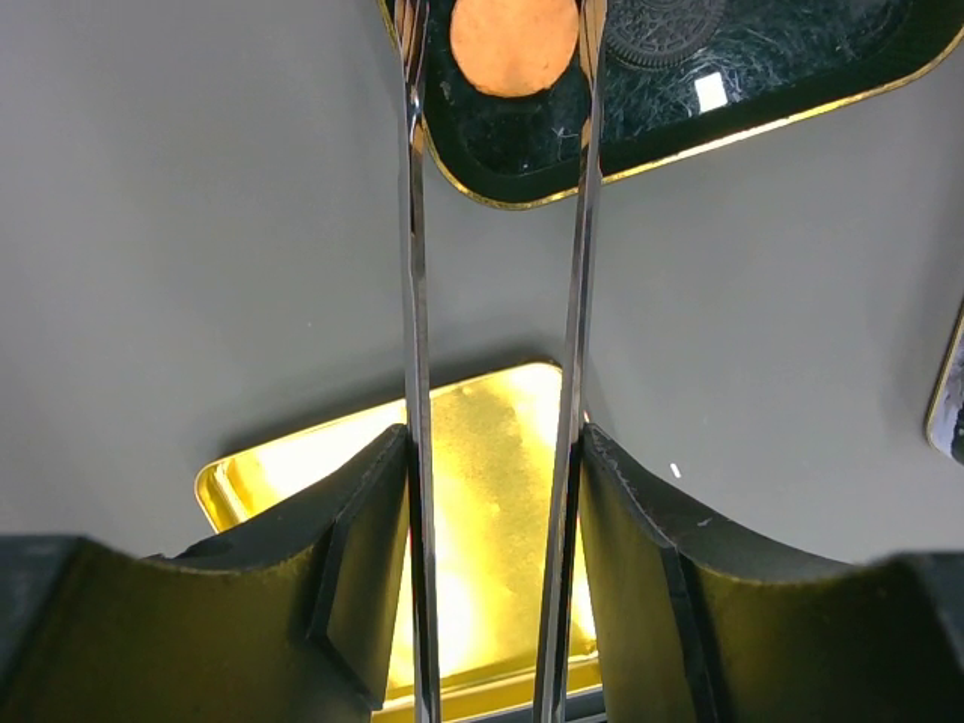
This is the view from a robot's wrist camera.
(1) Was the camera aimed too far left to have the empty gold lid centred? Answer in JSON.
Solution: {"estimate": "no"}
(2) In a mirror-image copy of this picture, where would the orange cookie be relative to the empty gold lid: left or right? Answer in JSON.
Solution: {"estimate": "left"}
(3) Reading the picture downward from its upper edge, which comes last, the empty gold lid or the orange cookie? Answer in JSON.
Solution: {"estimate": "the empty gold lid"}
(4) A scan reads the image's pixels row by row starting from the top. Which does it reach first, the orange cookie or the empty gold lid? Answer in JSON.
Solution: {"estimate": "the orange cookie"}
